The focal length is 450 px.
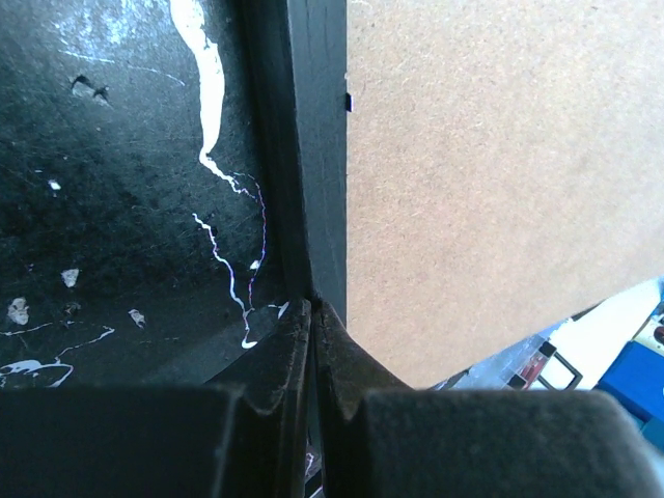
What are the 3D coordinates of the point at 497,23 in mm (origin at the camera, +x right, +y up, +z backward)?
(51, 69, -139)

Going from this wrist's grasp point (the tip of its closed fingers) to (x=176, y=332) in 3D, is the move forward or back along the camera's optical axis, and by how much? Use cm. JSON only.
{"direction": "back", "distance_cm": 2.1}

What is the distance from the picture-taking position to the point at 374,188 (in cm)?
14.8

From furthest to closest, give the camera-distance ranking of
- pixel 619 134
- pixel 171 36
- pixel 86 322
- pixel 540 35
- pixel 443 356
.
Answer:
pixel 443 356 → pixel 619 134 → pixel 540 35 → pixel 86 322 → pixel 171 36

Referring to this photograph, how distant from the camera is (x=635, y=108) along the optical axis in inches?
9.32

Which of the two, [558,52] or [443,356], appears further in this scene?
[443,356]

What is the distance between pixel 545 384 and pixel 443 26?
2460 millimetres

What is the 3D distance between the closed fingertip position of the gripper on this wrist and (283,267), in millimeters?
16

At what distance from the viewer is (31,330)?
0.312 ft

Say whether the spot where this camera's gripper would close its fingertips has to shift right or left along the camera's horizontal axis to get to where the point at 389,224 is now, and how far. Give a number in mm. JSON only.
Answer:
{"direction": "right", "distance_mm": 28}

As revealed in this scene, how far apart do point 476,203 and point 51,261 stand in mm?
169

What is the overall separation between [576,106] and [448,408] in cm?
20.9

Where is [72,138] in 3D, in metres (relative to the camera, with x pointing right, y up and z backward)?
(-0.047, 0.020, -0.080)

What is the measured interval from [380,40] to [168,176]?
6.2cm

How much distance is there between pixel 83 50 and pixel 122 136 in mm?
17

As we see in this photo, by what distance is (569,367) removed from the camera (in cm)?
230.4

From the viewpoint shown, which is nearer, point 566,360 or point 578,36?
point 578,36

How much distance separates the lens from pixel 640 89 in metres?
0.226

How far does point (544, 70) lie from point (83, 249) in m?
0.166

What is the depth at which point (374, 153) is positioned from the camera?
5.42 inches

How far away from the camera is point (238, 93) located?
0.099m

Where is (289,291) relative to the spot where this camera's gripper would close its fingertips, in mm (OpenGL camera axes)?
(-8, 5, -6)

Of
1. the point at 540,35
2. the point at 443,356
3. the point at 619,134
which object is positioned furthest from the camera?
the point at 443,356

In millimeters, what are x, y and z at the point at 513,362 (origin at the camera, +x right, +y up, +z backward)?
(293, -184, -731)

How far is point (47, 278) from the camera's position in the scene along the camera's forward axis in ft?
0.299

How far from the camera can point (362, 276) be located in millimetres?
177

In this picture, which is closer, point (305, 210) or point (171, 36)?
point (171, 36)
